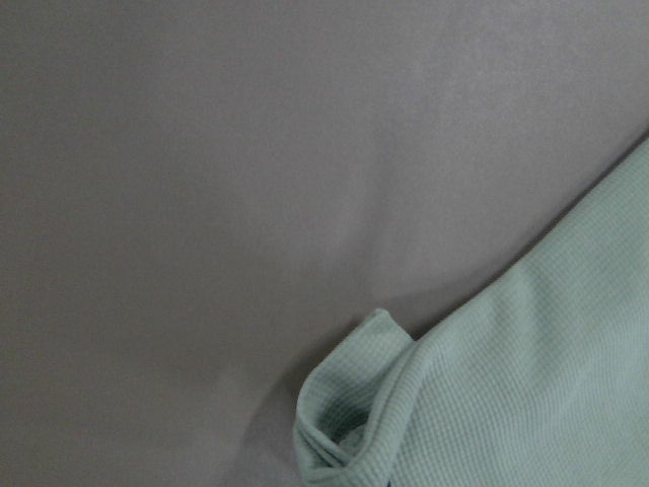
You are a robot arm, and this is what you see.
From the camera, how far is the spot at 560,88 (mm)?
180 mm

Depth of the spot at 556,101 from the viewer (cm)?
18.0 cm

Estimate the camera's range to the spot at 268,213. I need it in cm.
15.8 cm

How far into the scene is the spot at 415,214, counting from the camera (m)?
0.169 m

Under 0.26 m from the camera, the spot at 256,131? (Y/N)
Y

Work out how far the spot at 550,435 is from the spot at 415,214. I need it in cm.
10.1 cm

